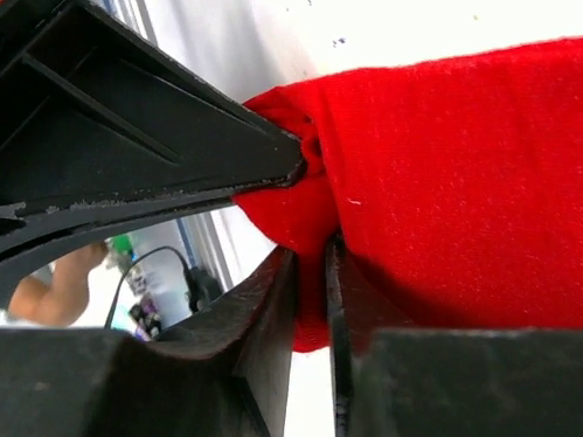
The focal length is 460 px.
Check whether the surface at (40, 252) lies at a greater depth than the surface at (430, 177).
Yes
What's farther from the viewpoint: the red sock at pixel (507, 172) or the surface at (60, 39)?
The surface at (60, 39)
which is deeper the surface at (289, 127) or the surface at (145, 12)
The surface at (145, 12)
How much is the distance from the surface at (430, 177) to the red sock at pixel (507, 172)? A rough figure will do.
0.02m
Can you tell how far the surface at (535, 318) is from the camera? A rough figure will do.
0.08m
